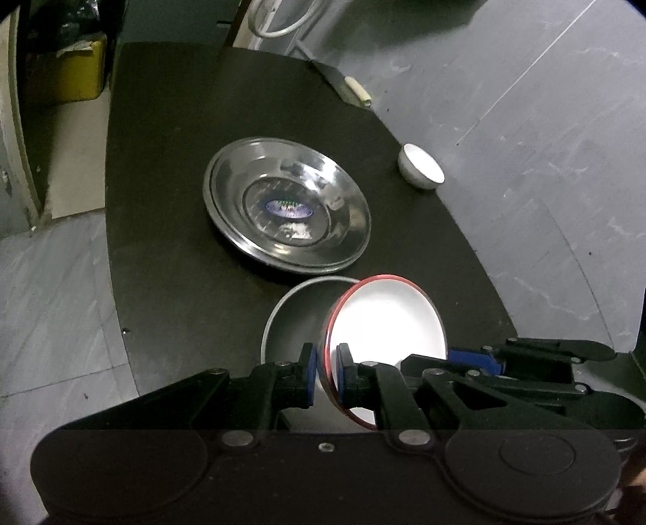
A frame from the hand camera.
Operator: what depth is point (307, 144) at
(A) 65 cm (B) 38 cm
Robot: B
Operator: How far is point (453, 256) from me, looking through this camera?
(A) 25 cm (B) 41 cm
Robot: B
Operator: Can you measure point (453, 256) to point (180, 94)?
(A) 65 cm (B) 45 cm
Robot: B
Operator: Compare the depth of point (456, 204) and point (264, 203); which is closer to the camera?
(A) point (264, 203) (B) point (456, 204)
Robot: A
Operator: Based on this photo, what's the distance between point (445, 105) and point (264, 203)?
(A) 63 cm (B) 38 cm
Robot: B
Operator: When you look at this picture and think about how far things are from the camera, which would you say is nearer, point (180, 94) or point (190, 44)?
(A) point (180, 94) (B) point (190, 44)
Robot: A
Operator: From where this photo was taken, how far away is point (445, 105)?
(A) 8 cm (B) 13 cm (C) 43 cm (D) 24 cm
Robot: C
